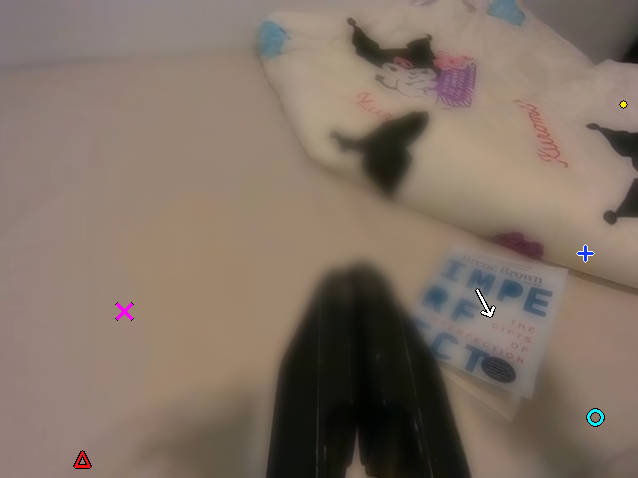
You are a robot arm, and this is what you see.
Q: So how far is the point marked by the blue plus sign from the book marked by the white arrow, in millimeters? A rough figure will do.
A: They're about 171 mm apart.
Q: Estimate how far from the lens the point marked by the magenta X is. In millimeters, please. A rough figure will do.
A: 433 mm or so.
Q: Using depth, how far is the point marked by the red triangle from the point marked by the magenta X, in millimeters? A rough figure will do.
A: About 142 mm, straight-line.
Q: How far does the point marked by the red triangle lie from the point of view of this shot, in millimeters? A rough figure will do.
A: About 341 mm.
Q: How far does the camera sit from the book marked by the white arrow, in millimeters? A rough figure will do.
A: About 464 mm.
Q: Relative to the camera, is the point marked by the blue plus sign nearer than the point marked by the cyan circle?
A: no
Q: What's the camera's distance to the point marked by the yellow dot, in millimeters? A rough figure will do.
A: About 640 mm from the camera.
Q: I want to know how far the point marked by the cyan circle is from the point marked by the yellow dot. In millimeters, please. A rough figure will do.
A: Roughly 490 mm.
